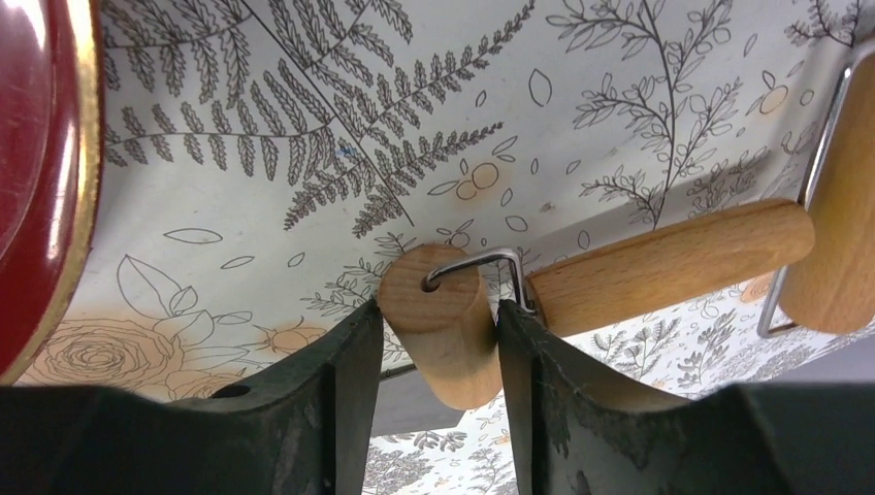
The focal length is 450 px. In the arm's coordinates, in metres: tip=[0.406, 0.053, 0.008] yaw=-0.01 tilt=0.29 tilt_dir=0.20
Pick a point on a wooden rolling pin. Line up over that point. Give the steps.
Wooden rolling pin: pixel (639, 275)
Going straight down, the gripper lands at: (439, 307)
Error right in the image: about 0.063 m
Error up in the image: about 0.012 m
Image right, in the arm's axes = (cos(yaw), sin(yaw)) = (cos(-0.01), sin(-0.01)) = (1.000, -0.010)
Image up, in the arm's axes = (-sin(yaw), cos(yaw)) = (0.010, 1.000)
Move = error right * image right + error up * image up = 0.063 * (1.000, -0.010) + 0.012 * (0.010, 1.000) = (0.063, 0.011) m
Goal = tip + move = (0.406, 0.053) + (0.063, 0.011) = (0.469, 0.064) m
Length of the move = sqrt(0.063^2 + 0.011^2) = 0.064 m
Lined up before moving (within 0.02 m)? 0.064 >= 0.02, so no
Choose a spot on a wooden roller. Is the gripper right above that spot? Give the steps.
Wooden roller: pixel (828, 294)
Going straight down, the gripper lands at: (439, 307)
Error right in the image: about 0.131 m
Error up in the image: about -0.001 m
Image right, in the arm's axes = (cos(yaw), sin(yaw)) = (cos(-0.01), sin(-0.01)) = (1.000, -0.010)
Image up, in the arm's axes = (-sin(yaw), cos(yaw)) = (0.010, 1.000)
Move = error right * image right + error up * image up = 0.131 * (1.000, -0.010) + (-0.001) * (0.010, 1.000) = (0.131, -0.002) m
Goal = tip + move = (0.406, 0.053) + (0.131, -0.002) = (0.537, 0.051) m
Length of the move = sqrt(0.131^2 + (-0.002)^2) = 0.131 m
Lined up (within 0.02 m)? 0.131 >= 0.02, so no
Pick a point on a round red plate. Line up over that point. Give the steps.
Round red plate: pixel (50, 74)
Going straight down, the gripper lands at: (439, 307)
Error right in the image: about -0.066 m
Error up in the image: about 0.089 m
Image right, in the arm's axes = (cos(yaw), sin(yaw)) = (cos(-0.01), sin(-0.01)) = (1.000, -0.010)
Image up, in the arm's axes = (-sin(yaw), cos(yaw)) = (0.010, 1.000)
Move = error right * image right + error up * image up = -0.066 * (1.000, -0.010) + 0.089 * (0.010, 1.000) = (-0.065, 0.090) m
Goal = tip + move = (0.406, 0.053) + (-0.065, 0.090) = (0.341, 0.143) m
Length of the move = sqrt((-0.065)^2 + 0.090^2) = 0.111 m
Lined up before moving (within 0.02 m)? 0.111 >= 0.02, so no
